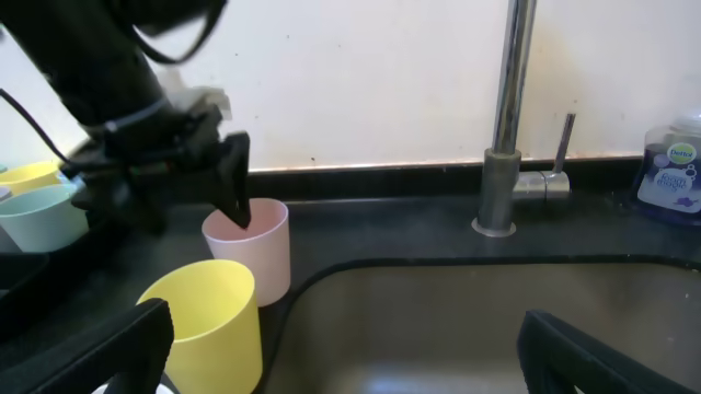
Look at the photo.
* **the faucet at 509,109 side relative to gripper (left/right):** right
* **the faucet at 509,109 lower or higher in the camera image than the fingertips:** higher
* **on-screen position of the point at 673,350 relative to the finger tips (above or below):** below
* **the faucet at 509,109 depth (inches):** 13.4
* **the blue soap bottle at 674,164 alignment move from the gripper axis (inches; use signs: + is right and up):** 13.4, -2.8
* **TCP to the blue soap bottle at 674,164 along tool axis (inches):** 11.2
